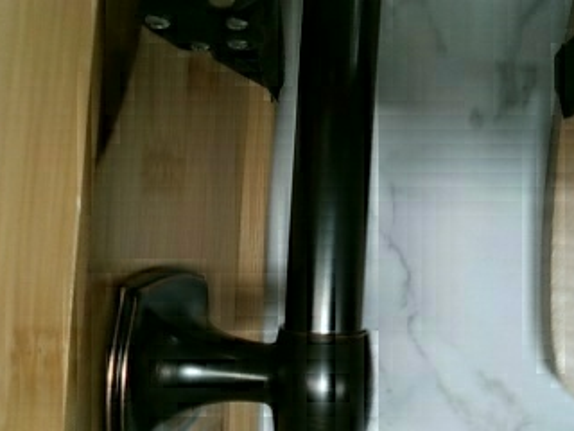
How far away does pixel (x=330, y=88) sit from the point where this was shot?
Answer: 14.3 centimetres.
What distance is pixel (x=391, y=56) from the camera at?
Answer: 23.0 centimetres.
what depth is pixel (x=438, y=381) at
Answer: 21.9 centimetres.
